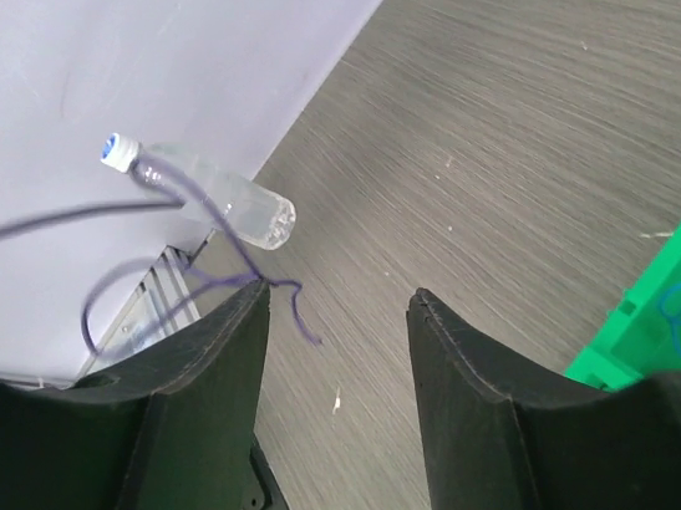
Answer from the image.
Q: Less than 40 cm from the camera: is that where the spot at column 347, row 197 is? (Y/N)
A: N.
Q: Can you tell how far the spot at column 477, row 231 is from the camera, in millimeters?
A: The camera is 410 mm from the spot at column 477, row 231.
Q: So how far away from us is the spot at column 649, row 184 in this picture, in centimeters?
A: The depth is 33.4 cm.
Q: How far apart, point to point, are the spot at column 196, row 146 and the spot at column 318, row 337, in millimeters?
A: approx 336 mm
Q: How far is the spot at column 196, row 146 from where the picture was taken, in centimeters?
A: That's 65.9 cm.
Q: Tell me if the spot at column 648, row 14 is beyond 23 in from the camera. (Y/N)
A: N.
